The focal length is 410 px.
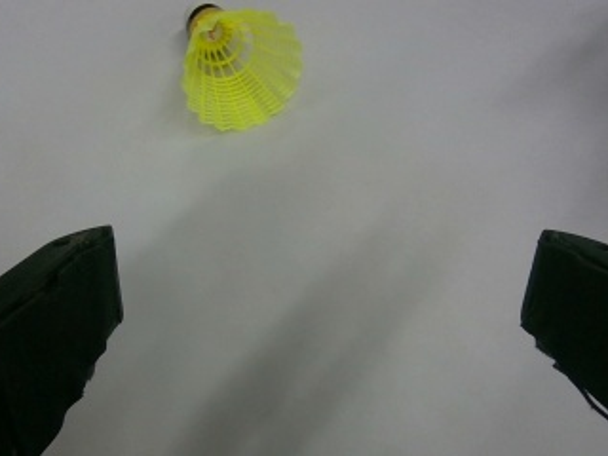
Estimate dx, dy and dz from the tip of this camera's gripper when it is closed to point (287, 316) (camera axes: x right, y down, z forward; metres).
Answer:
(-0.012, 0.034, 0.081)

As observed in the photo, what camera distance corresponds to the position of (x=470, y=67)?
26.0 cm

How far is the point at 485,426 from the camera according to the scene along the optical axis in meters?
0.185

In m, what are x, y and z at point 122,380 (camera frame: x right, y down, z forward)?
(-0.080, 0.067, 0.177)

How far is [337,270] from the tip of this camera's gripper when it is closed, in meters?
0.093

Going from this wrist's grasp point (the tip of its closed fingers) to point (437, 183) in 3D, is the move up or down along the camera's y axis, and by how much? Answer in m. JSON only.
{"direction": "up", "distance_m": 0.032}

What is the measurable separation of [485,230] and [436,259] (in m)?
0.033

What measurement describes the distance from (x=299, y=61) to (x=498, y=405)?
19.4 centimetres

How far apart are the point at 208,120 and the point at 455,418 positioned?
0.187 metres

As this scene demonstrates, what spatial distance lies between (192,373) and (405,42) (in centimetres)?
23.0

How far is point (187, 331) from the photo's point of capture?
0.187 metres

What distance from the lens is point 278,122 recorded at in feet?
0.765

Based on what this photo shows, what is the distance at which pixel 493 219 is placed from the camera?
223mm

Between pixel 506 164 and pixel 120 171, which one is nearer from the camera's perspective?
pixel 120 171

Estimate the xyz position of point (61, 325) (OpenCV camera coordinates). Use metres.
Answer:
(-0.041, 0.017, 0.068)

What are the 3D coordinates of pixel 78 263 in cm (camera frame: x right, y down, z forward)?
(-4.1, 0.6, 7.3)

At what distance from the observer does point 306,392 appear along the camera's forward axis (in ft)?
0.600

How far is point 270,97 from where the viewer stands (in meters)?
0.232

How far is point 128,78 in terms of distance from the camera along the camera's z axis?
23.5cm

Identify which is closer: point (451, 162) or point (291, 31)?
point (291, 31)

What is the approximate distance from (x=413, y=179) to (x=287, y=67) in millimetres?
91

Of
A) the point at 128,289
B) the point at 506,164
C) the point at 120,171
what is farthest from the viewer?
the point at 506,164

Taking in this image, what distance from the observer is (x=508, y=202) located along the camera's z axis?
22.7 centimetres

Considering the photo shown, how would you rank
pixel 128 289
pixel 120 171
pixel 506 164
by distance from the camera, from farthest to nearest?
1. pixel 506 164
2. pixel 120 171
3. pixel 128 289

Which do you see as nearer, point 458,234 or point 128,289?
point 128,289

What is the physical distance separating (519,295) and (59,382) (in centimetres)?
20.4

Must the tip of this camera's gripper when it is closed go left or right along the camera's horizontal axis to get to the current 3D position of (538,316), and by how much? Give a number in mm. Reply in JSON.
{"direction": "right", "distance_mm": 44}
